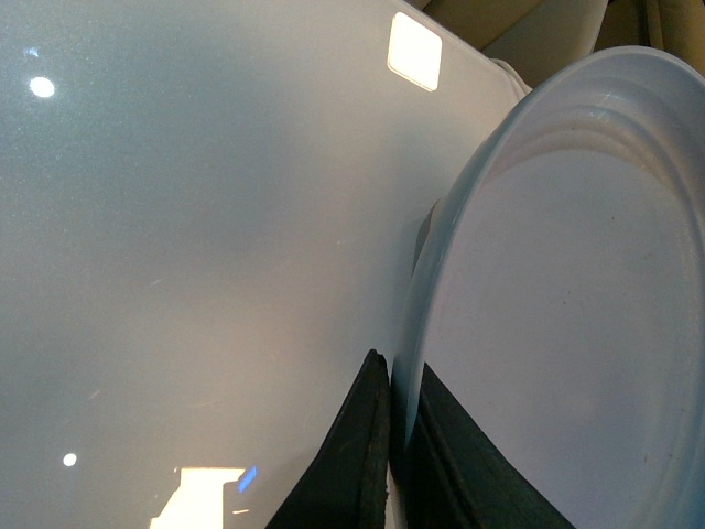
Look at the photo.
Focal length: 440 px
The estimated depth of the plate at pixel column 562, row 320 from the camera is 141 mm.
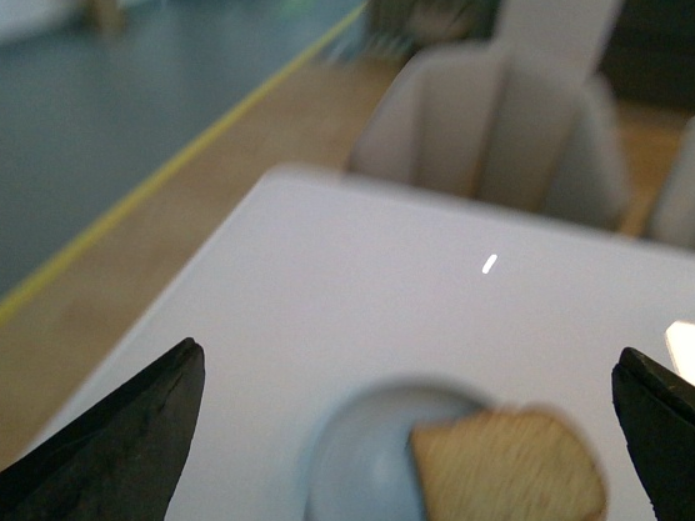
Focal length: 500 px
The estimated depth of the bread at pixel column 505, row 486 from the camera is 375 mm.
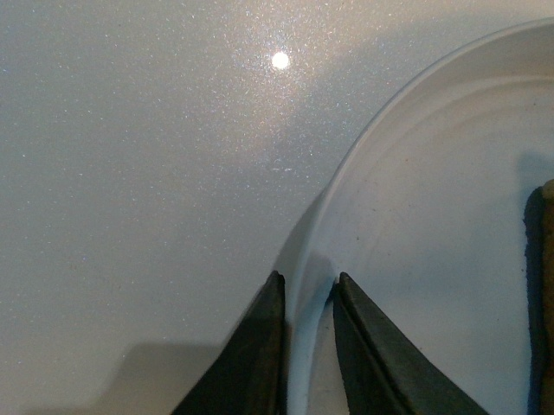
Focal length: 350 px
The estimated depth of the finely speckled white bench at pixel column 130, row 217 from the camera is 105 mm.
